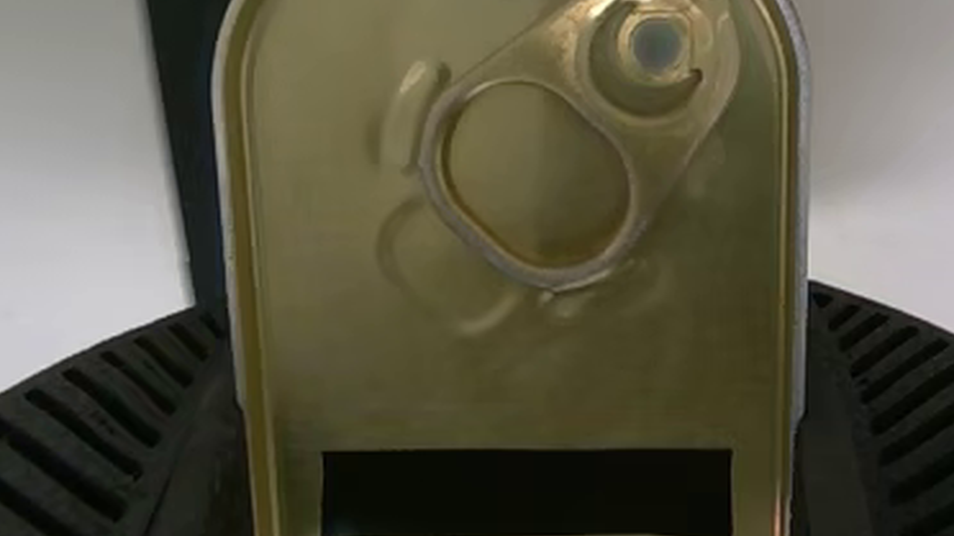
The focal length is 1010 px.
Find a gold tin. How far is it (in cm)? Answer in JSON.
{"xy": [511, 116], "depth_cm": 8.9}
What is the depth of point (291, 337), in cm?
9.3
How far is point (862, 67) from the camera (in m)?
0.171
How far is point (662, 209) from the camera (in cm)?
9.0
